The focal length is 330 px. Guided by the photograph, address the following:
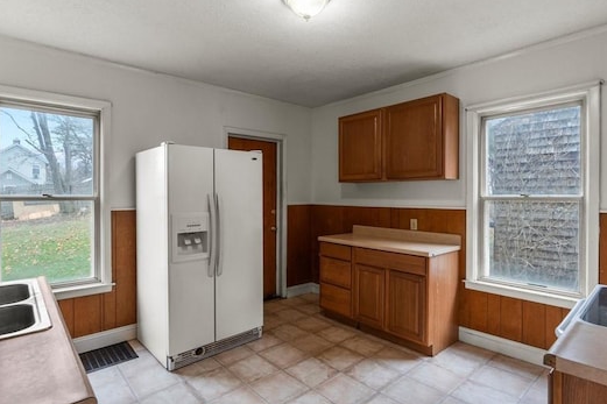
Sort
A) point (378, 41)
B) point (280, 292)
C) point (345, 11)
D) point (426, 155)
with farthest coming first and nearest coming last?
point (280, 292)
point (426, 155)
point (378, 41)
point (345, 11)

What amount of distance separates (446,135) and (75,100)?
327 centimetres

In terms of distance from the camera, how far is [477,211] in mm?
3209

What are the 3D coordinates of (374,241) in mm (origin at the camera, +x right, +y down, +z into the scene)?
(714, 404, 3495)

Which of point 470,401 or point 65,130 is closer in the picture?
point 470,401

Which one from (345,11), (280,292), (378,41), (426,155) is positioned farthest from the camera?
(280,292)

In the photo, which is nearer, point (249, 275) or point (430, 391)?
point (430, 391)

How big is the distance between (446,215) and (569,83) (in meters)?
1.39

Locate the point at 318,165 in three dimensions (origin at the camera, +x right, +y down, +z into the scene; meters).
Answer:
(0.20, -0.51, 4.69)

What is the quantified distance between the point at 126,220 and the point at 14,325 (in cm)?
165

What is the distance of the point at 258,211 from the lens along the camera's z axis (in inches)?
125

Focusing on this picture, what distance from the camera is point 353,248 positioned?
3404 millimetres

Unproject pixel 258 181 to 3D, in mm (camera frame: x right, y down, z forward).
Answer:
(-441, -201, 3152)

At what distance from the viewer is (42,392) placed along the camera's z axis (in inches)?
33.8

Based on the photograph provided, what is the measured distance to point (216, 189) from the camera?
2.85 m

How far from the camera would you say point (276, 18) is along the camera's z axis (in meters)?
2.27

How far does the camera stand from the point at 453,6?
2.22m

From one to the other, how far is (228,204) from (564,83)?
2833 millimetres

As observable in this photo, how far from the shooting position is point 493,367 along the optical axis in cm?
280

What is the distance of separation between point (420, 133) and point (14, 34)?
11.3ft

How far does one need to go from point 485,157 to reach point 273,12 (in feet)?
7.52

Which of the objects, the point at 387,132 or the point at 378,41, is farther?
the point at 387,132

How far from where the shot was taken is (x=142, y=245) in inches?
116
